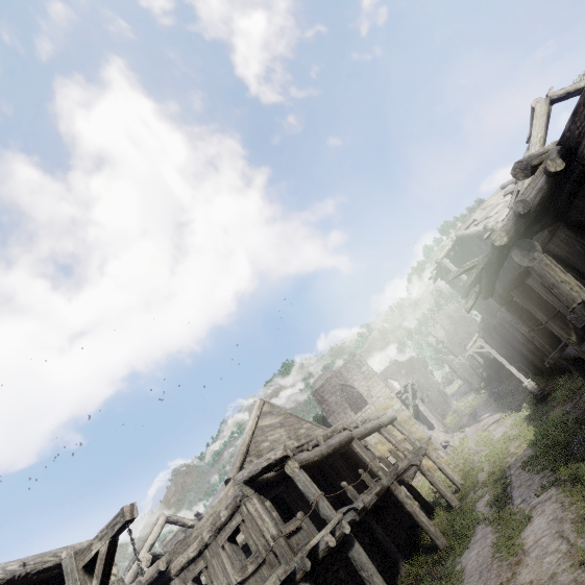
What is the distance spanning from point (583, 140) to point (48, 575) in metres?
13.1

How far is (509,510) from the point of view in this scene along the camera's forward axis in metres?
9.34

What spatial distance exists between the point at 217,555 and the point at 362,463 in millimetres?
8739

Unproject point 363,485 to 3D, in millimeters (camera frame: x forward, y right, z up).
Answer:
(16539, 3485, -9310)

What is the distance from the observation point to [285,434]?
643 inches

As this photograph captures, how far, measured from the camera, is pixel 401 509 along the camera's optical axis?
55.0 feet

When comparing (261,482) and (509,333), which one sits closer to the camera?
(261,482)

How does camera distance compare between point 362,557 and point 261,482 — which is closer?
point 362,557

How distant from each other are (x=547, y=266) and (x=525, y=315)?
455cm

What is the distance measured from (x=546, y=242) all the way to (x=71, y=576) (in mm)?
13046

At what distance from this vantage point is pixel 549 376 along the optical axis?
79.1ft

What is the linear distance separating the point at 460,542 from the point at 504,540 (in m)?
2.58

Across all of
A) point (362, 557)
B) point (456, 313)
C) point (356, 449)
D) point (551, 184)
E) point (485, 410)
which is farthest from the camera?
point (456, 313)

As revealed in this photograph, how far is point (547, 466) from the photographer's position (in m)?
10.2

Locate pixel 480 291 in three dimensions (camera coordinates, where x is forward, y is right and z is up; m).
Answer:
(9.91, 5.71, 0.05)

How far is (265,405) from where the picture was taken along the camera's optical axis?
1713cm

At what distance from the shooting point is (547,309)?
796 cm

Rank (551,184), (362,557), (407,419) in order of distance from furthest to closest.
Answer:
(407,419) → (362,557) → (551,184)

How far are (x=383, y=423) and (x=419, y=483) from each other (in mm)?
12723

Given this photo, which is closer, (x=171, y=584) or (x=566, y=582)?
(x=566, y=582)

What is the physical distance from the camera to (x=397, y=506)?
16685 millimetres

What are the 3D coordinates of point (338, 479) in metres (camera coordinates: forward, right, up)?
(14.89, 2.04, -8.09)

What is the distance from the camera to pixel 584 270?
945 centimetres
